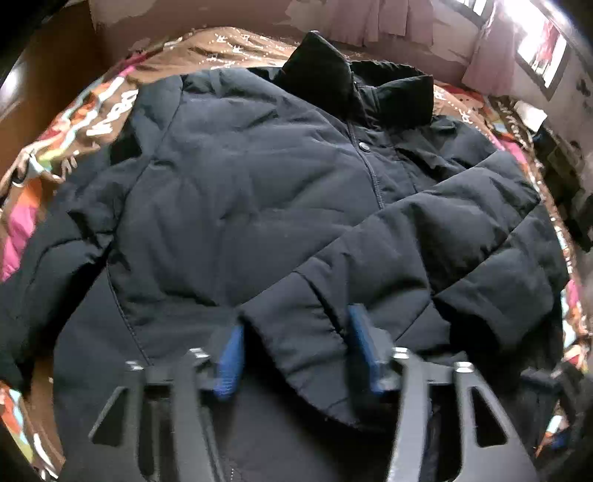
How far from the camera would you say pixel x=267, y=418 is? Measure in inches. Approx. 3.3 inches.
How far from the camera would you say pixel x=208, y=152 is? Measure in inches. Approx. 5.4 inches.
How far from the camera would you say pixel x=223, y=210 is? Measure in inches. Approx. 4.9 inches.
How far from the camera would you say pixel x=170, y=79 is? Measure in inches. Approx. 6.4 inches.
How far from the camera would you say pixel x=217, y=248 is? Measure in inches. Approx. 4.5 inches.
